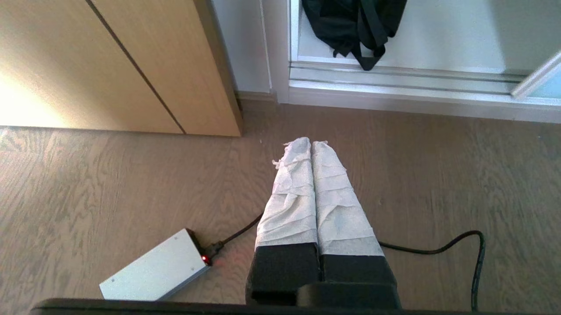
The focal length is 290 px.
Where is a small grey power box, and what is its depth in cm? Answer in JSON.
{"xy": [166, 268], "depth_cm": 61.1}
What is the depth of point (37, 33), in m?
0.47
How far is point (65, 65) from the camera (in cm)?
53.6
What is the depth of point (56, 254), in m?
0.69
